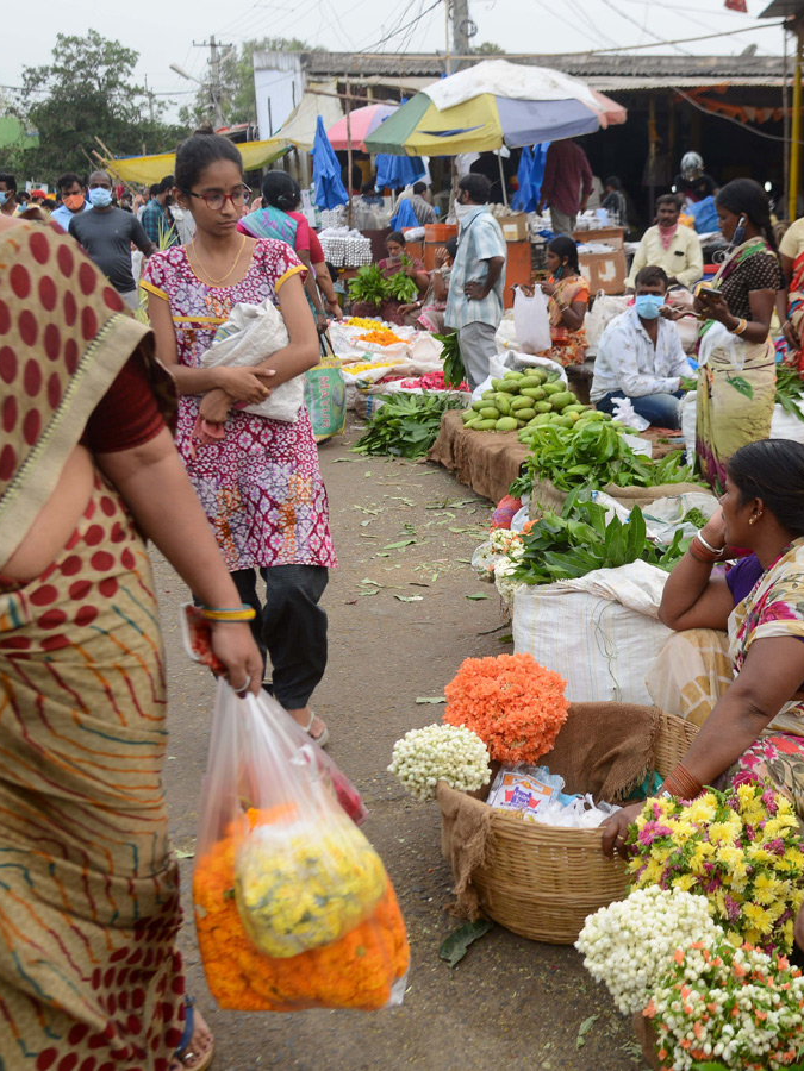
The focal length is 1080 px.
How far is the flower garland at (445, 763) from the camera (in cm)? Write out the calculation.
Endpoints: (387, 766), (489, 766)
True size: about 27.9 cm
Size in the image = 489 - 387 = 102 px
Depth = focal length * true size / size in the image = 1080 * 27.9 / 102 = 295.4 cm
